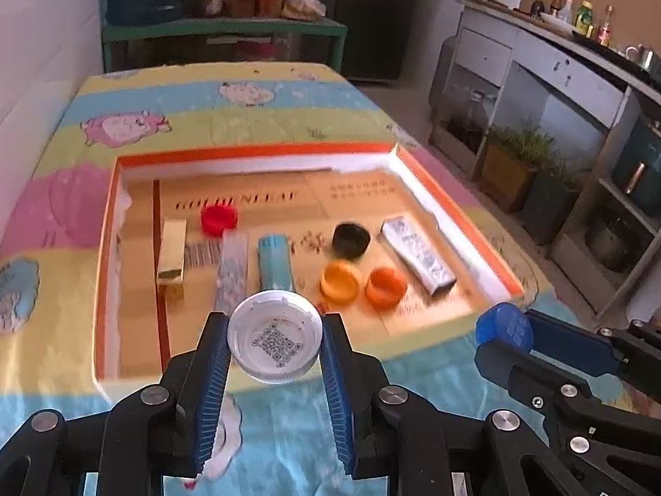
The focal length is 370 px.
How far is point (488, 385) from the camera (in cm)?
21.4
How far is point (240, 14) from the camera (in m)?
1.111
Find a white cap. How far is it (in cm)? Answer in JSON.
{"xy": [276, 329], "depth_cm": 12.0}
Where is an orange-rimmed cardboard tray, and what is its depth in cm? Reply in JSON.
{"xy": [296, 190], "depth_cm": 36.2}
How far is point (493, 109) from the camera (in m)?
1.328
